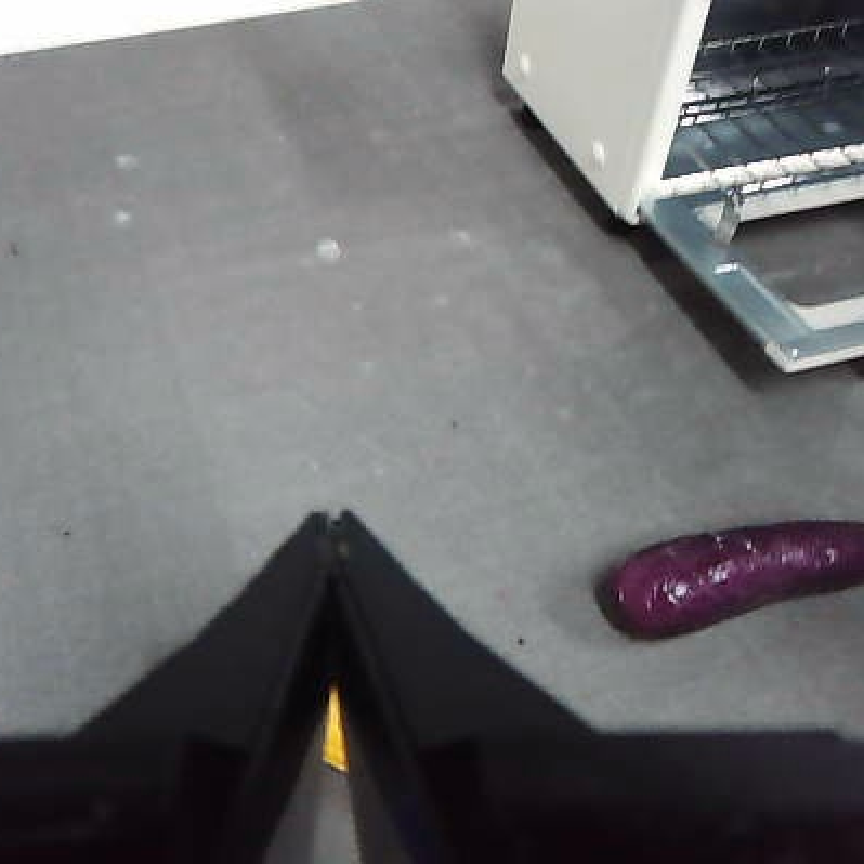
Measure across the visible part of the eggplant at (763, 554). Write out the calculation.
Physical span ≈ 3.4 cm
Opposite edges: (757, 526), (775, 600)
Span in pixels = √((775 − 757)² + (600 − 526)²) = 76 px
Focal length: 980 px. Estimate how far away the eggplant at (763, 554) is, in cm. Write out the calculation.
Distance = focal length × physical span / span in pixels = 980 × 3.4 / 76 = 43.8 cm
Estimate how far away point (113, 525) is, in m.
0.506
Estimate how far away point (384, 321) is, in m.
0.615
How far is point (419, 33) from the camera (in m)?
0.878
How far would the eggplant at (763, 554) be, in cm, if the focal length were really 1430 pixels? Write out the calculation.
Distance = focal length × physical span / span in pixels = 1430 × 3.4 / 76 = 64.0 cm
